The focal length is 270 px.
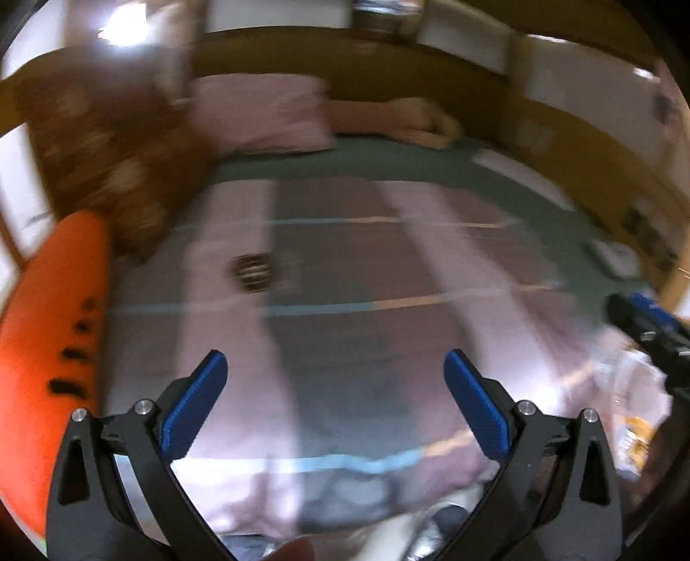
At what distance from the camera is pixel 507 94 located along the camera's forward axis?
3.791 feet

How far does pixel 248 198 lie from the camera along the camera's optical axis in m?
0.532

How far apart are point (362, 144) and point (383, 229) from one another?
56.8 cm

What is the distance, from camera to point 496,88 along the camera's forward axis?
1128 millimetres

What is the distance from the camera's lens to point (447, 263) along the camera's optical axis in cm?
43.4

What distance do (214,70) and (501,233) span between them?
4.542 feet

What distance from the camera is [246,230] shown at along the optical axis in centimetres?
45.1

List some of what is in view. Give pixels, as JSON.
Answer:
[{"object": "crumpled clear plastic wrapper", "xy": [634, 406]}]

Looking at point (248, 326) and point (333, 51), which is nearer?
point (248, 326)

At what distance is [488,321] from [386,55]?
137.9 cm

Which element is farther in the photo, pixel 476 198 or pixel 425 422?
pixel 476 198

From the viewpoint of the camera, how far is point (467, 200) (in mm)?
619

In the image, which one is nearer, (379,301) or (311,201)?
(379,301)

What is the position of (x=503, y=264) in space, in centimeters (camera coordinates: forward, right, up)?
(44.8, 33.4, 2.8)

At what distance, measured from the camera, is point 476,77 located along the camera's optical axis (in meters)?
1.086

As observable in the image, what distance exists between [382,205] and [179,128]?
1.668 ft

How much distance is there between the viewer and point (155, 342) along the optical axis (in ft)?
0.906

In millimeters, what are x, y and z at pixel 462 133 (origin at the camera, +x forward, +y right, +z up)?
(1348, 805, 907)
